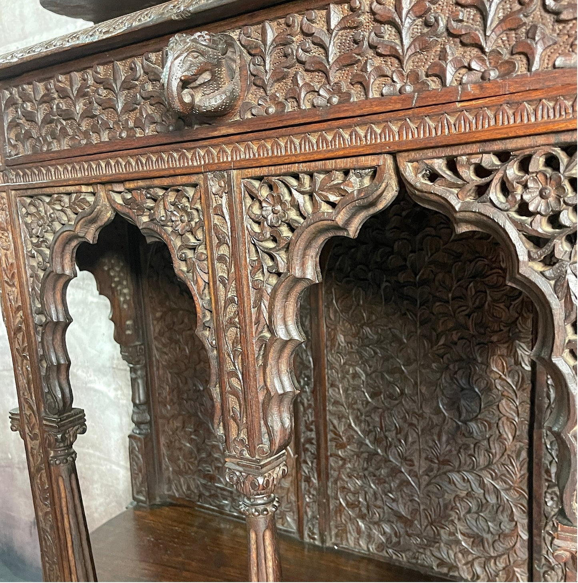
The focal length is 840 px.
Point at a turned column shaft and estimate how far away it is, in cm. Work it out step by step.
Pixel: (141, 428)
Endpoints: (135, 344), (145, 504)
Span in pixels = sqrt((145 - 135)^2 + (504 - 344)^2) = 160 px
Real span ≈ 19.0 cm
Depth = focal length * real span / span in pixels = 840 * 19.0 / 160 = 99.8 cm
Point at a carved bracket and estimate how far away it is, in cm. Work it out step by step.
Pixel: (295, 259)
Endpoints: (262, 450), (325, 163)
Span in pixels = sqrt((325 - 262)^2 + (450 - 163)^2) = 294 px
Real span ≈ 20.6 cm
Depth = focal length * real span / span in pixels = 840 * 20.6 / 294 = 58.9 cm
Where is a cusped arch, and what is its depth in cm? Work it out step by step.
Pixel: (308, 274)
Endpoints: (273, 451), (366, 157)
Span in pixels = sqrt((366 - 273)^2 + (451 - 157)^2) = 308 px
Real span ≈ 21.5 cm
Depth = focal length * real span / span in pixels = 840 * 21.5 / 308 = 58.6 cm
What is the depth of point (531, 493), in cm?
75.2
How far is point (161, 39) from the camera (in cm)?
60.7
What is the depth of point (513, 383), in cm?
74.9
